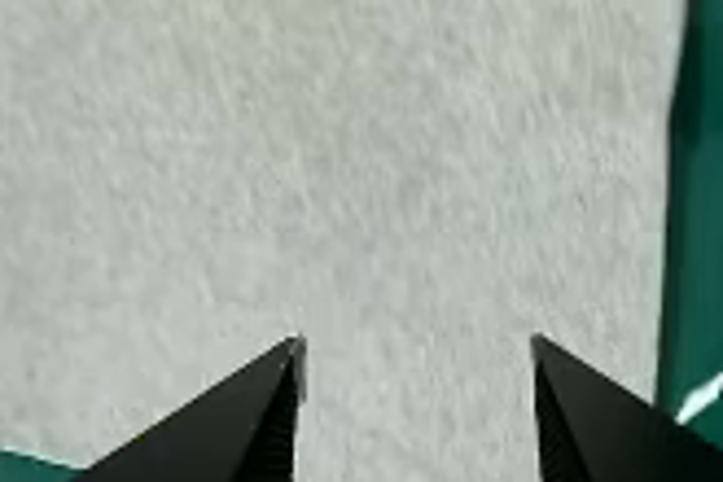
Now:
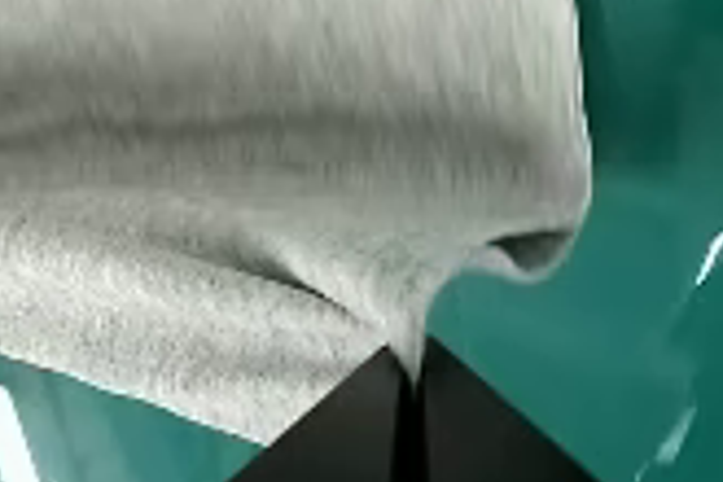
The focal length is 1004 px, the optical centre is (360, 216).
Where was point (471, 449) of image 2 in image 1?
on the gripper
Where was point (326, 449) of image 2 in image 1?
on the gripper
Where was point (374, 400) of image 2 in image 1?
on the gripper
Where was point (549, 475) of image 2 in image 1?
on the gripper
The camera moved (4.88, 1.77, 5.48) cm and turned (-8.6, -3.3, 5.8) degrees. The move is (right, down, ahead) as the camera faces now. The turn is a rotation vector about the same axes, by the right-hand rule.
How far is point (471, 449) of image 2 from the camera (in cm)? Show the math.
Same point in image 1: it moves with the camera, so can't triangulate
Depth ≈ 12.3 cm
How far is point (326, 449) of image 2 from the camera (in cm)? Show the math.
Same point in image 1: it moves with the camera, so can't triangulate
Depth ≈ 12.2 cm
